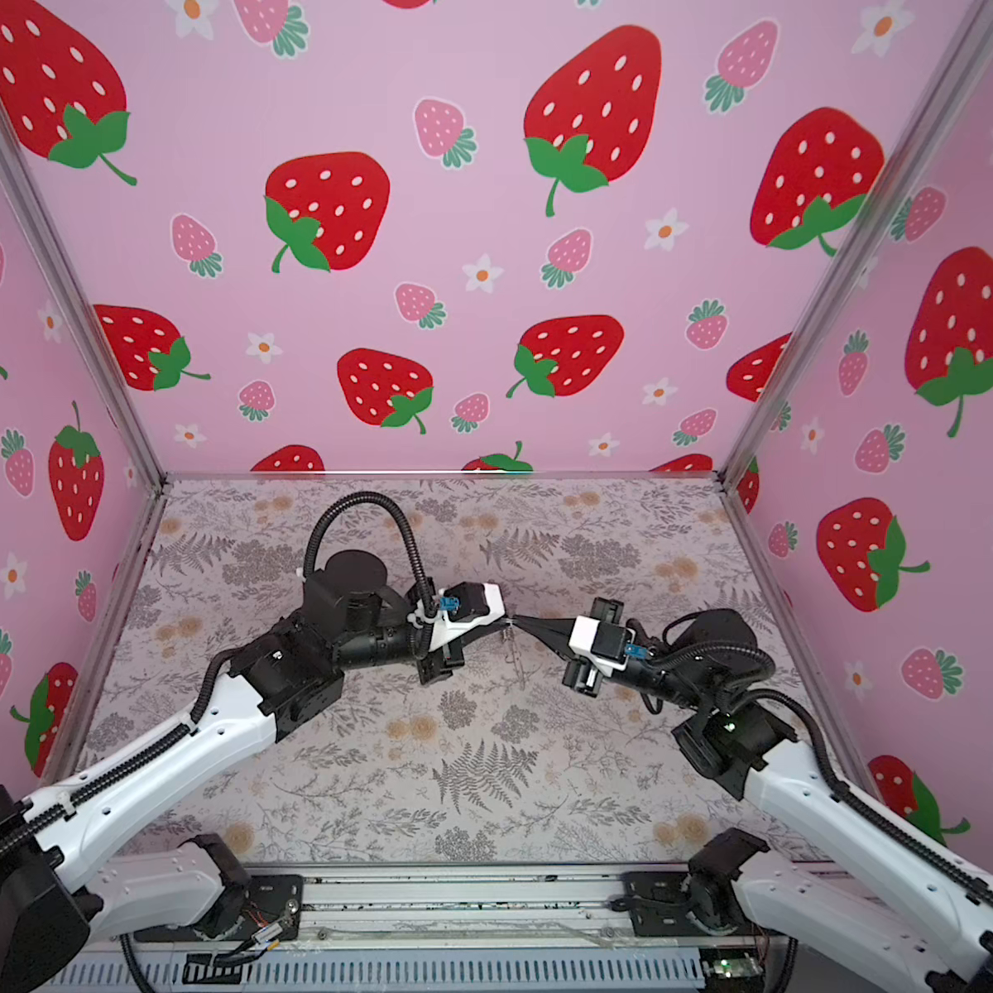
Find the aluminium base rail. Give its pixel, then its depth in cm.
(519, 928), 74.6 cm
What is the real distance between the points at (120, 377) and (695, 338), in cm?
101.8
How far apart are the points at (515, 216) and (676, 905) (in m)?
0.958
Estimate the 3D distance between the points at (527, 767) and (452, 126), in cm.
88.9
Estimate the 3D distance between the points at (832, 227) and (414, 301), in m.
0.634
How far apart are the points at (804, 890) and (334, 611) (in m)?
0.534
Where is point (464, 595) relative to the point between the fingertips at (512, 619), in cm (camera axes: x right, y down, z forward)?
-6.2, -3.8, -11.5
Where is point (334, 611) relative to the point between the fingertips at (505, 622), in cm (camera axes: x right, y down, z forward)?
-16.8, -3.0, -14.3
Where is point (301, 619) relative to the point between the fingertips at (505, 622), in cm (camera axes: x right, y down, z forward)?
-20.4, -1.8, -10.2
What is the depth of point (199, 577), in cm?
108.5
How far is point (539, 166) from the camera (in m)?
0.834
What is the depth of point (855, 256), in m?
0.900
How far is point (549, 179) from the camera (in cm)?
85.5
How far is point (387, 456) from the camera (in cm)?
124.6
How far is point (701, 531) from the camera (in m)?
1.161
